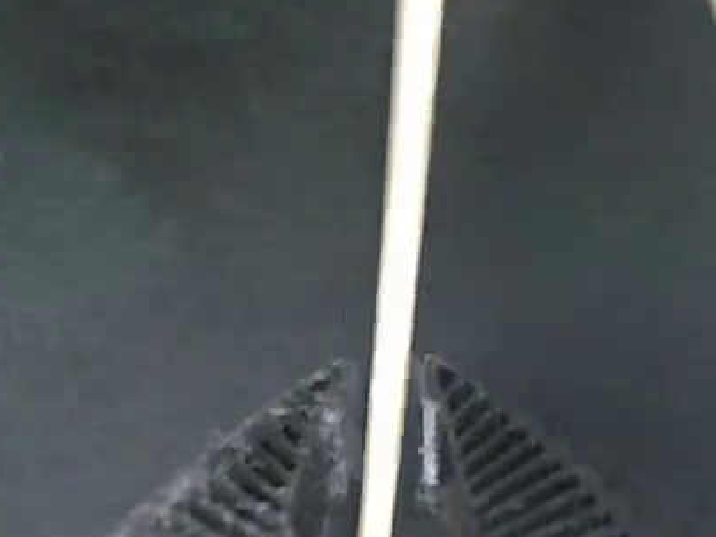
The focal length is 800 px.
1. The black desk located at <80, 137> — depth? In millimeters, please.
approximately 154 mm
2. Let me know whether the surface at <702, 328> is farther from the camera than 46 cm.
no
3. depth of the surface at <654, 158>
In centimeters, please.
approximately 17.8 cm
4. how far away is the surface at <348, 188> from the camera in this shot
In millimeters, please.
approximately 163 mm
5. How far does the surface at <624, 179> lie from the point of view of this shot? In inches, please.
approximately 6.9 in
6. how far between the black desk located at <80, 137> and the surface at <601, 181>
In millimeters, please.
approximately 107 mm
